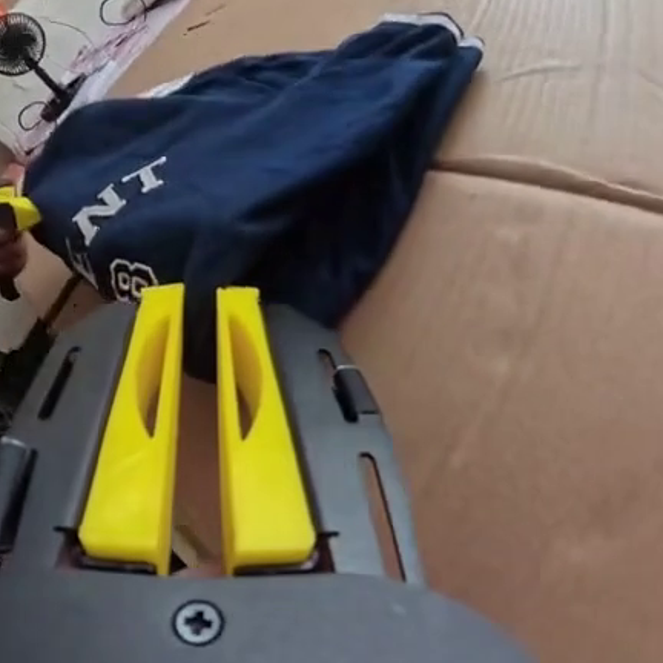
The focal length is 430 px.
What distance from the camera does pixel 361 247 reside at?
0.261m

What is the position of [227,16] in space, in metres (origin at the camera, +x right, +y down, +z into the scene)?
(-0.156, -0.582, 0.650)

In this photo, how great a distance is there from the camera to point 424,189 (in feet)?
0.910

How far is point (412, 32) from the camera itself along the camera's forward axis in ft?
0.909

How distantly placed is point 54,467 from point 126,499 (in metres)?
0.014

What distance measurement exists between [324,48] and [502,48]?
0.684 ft

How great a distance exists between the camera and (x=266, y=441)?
78 millimetres

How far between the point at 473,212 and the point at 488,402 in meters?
0.113

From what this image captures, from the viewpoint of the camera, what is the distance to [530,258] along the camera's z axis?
0.227m

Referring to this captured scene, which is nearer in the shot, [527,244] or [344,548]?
[344,548]

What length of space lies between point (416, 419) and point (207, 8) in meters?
0.966

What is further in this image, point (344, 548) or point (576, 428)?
point (576, 428)

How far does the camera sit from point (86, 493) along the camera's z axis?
0.199 ft

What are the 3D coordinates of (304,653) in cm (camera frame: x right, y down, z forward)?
(-0.1, 3.9, 4.5)

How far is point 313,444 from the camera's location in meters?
0.080

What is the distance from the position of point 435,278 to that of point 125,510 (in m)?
0.218

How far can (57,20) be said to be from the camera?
44.11 inches

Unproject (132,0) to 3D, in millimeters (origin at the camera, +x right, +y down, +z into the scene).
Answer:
(-627, -1178, 1123)

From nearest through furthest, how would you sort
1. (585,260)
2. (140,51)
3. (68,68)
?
(585,260) → (140,51) → (68,68)

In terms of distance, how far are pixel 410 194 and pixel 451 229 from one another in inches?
1.47

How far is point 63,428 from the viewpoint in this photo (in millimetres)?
67

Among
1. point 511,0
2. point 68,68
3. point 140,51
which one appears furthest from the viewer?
point 68,68

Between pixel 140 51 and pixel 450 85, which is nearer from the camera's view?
pixel 450 85
